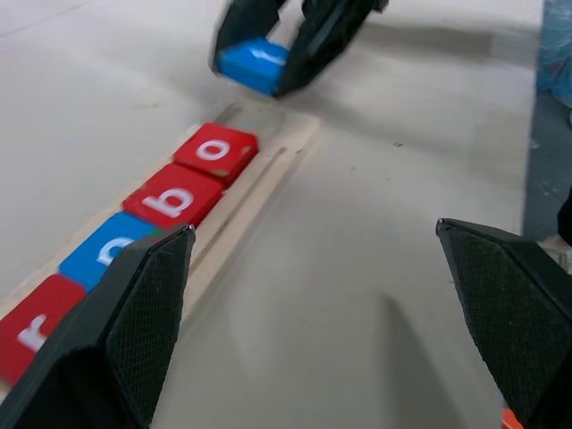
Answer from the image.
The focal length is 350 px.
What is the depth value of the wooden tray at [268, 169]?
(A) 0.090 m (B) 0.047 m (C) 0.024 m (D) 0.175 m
D
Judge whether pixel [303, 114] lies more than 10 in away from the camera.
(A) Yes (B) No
B
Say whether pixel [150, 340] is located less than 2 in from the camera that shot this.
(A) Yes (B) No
B
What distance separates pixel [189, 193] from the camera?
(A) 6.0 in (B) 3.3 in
A
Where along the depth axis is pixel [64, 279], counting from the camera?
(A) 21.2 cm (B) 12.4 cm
B
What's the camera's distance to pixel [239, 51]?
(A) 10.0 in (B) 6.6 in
B
